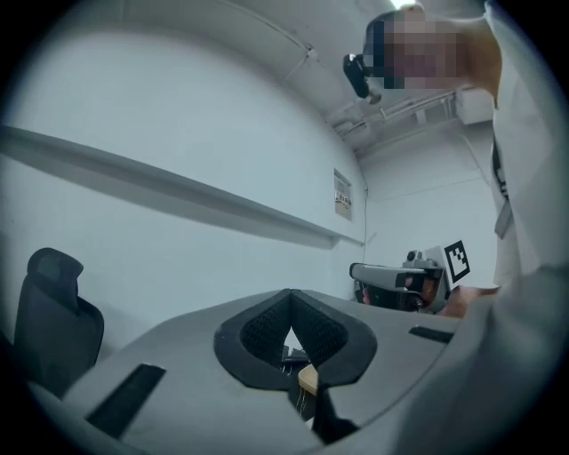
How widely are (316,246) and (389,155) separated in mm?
1912

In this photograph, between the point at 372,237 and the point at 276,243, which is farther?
the point at 372,237

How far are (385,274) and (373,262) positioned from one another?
1.711 meters

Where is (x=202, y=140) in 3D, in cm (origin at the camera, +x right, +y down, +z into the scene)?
(-44.2, -44.7, 56.2)

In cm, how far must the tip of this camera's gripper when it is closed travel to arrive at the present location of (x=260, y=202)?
67.7

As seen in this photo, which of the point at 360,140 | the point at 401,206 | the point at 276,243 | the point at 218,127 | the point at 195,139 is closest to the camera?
the point at 195,139

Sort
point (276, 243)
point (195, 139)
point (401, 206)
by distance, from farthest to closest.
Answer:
point (401, 206) > point (276, 243) > point (195, 139)

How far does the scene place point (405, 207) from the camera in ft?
4.570

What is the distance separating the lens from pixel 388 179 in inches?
64.50

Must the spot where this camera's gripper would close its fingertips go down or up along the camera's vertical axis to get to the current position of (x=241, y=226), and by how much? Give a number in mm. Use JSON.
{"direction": "up", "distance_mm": 54}

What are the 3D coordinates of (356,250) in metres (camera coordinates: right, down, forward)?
(0.829, 0.287, 1.498)

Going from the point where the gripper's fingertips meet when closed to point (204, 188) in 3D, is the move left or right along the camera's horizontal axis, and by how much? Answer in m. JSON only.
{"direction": "left", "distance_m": 0.428}

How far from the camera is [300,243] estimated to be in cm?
106.8

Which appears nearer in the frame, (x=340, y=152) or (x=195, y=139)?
(x=195, y=139)

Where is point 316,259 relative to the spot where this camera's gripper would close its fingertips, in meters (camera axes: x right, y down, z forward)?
(0.252, 0.249, 1.061)

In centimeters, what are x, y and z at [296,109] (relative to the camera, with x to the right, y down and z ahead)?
(9.7, -120.1, 112.1)

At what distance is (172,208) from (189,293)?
45.1 centimetres

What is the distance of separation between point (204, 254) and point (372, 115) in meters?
2.367

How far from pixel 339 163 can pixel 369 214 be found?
83.6 centimetres

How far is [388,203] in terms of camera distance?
1.564 metres

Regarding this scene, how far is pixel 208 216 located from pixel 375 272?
0.770 m

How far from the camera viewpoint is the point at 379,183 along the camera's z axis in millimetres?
1723

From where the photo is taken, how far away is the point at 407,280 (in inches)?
4.74

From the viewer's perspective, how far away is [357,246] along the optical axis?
152.7 cm

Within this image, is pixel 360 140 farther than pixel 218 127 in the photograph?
Yes

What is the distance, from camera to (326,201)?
3.798 ft

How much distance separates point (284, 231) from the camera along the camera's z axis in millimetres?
991
